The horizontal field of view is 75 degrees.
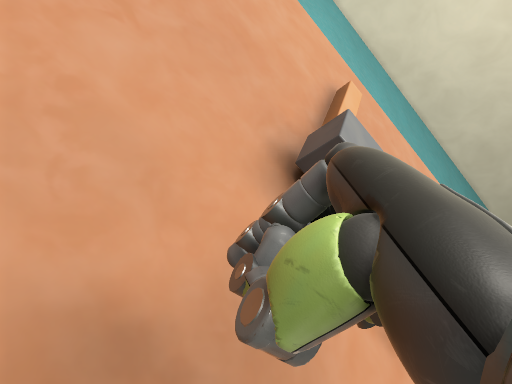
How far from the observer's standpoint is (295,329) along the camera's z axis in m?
0.096

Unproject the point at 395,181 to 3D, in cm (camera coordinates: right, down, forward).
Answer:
(3.9, -0.3, 9.4)

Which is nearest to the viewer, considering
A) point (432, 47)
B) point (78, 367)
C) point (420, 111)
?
point (78, 367)

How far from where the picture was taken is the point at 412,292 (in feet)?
0.217

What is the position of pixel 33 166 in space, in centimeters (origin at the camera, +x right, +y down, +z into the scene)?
(-12.5, -1.4, 18.6)

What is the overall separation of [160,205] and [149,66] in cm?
12.5

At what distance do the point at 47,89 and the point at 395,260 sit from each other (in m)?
0.227

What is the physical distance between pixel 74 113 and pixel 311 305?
19.9 centimetres

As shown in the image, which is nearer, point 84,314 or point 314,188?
point 314,188

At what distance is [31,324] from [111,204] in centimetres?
7.6

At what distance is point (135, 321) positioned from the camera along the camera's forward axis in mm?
189

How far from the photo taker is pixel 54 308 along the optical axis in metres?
0.166

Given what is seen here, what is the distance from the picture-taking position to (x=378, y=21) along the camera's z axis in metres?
3.846

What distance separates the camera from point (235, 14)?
1.336ft

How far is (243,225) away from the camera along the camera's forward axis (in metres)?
0.274

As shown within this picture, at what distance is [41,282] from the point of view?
167 mm

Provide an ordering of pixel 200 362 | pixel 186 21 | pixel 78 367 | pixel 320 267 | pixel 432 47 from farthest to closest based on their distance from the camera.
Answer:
pixel 432 47 → pixel 186 21 → pixel 200 362 → pixel 78 367 → pixel 320 267

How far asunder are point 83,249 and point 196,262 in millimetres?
73

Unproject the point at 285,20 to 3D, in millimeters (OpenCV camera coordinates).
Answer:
(44, -258, 501)

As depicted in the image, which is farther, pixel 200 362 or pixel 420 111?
pixel 420 111

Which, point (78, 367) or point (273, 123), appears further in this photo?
point (273, 123)

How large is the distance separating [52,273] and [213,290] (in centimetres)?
9.9

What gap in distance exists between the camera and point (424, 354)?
6.2 cm
